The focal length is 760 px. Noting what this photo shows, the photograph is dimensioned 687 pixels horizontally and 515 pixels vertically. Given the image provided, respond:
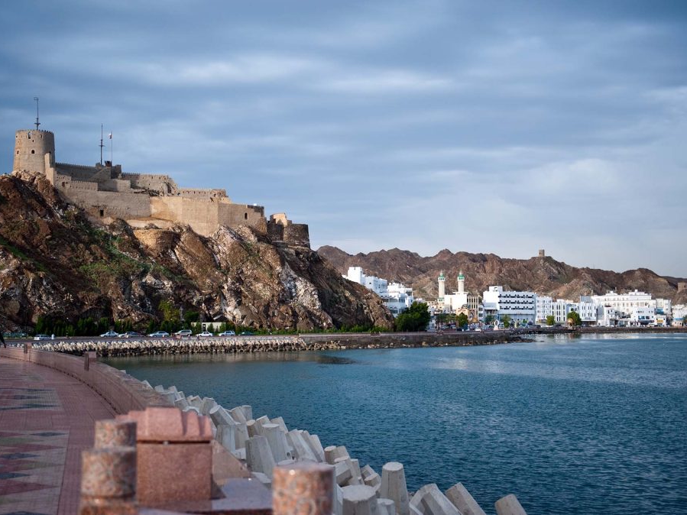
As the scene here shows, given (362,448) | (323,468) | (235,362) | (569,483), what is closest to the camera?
(323,468)

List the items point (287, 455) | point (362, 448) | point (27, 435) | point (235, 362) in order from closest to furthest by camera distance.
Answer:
point (27, 435) → point (287, 455) → point (362, 448) → point (235, 362)

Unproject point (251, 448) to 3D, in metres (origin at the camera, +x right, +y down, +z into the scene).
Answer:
(-1.72, 3.58, 14.22)

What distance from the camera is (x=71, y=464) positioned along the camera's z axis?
35.9 feet

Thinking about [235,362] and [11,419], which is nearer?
[11,419]

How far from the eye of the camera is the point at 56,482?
9763 mm

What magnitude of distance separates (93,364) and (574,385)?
36567 millimetres

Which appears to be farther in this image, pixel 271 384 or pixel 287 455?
pixel 271 384

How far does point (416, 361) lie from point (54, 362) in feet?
164

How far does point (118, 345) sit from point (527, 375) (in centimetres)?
3847

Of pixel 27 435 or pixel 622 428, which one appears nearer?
pixel 27 435

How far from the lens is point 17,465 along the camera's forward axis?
1077 cm

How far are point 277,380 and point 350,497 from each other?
41507mm

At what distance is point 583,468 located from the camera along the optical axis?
24.0 metres

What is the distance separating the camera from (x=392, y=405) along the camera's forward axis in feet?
127

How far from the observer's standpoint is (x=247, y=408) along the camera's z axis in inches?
894

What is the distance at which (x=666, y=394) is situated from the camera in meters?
45.8

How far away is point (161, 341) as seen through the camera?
3071 inches

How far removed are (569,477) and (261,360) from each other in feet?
164

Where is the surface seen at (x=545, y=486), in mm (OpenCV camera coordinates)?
(5650, 6414, 21406)

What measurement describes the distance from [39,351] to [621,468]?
2468cm

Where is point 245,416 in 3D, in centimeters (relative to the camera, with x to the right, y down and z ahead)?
(-284, 462, 2204)

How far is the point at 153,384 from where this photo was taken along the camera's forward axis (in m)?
43.5
